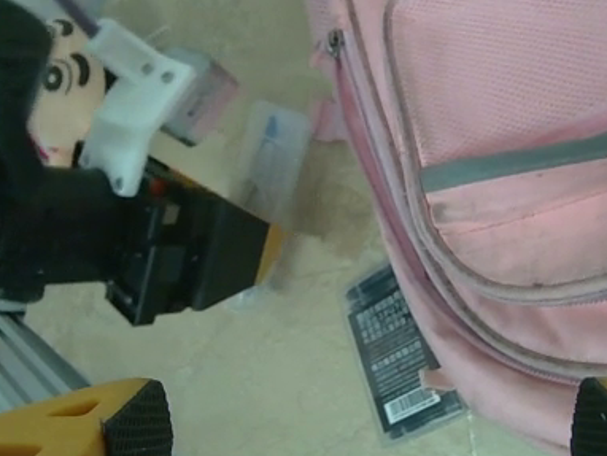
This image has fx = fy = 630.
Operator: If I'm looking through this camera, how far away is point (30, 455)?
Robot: 3 inches
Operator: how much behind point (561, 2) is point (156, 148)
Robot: 14 inches
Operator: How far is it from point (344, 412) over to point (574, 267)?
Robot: 8 inches
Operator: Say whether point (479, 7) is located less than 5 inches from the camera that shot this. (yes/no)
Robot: no
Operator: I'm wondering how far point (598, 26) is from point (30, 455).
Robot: 8 inches
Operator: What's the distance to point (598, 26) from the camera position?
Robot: 8 inches
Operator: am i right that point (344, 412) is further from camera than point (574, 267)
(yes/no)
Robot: yes
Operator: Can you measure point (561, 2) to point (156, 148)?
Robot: 16 inches
